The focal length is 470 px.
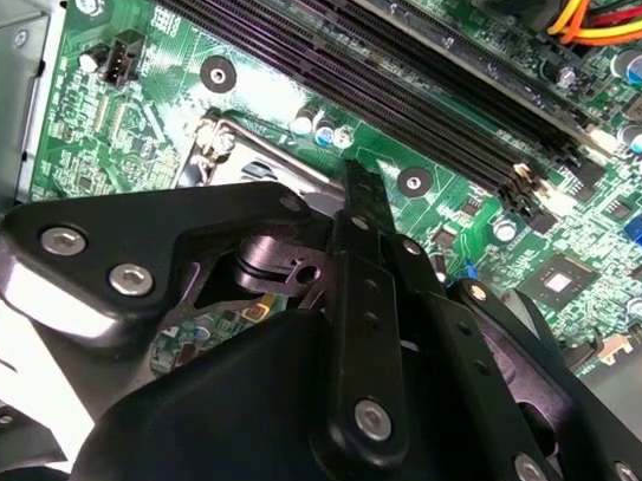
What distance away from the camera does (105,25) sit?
0.144m

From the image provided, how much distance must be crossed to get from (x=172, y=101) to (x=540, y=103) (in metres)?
0.115

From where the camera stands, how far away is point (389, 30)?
0.428 ft

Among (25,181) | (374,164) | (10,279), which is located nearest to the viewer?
(10,279)

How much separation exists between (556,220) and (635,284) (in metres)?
0.062

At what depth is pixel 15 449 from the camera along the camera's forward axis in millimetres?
169

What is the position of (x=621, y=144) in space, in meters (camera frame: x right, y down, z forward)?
(0.098, -0.031, 0.149)

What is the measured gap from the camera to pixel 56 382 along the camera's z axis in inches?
2.62

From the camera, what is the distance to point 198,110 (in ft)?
0.517

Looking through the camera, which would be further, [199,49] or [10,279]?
[199,49]

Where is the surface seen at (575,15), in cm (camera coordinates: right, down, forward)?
(5.5, -4.9, 9.8)

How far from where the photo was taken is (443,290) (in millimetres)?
116

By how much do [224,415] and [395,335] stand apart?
0.034 meters

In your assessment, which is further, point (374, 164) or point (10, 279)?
point (374, 164)

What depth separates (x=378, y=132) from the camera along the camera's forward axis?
15.6 cm

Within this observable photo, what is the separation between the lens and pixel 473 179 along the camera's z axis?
15.7 cm

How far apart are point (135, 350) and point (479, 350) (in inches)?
2.41

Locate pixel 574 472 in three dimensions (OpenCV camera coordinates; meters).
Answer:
(0.047, 0.043, 0.087)

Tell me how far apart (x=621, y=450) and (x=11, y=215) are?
0.112m

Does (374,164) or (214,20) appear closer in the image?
(214,20)

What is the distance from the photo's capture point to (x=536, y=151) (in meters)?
0.153

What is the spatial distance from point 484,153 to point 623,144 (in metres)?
0.046

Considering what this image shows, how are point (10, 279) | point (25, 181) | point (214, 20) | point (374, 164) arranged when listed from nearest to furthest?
point (10, 279) < point (214, 20) < point (374, 164) < point (25, 181)
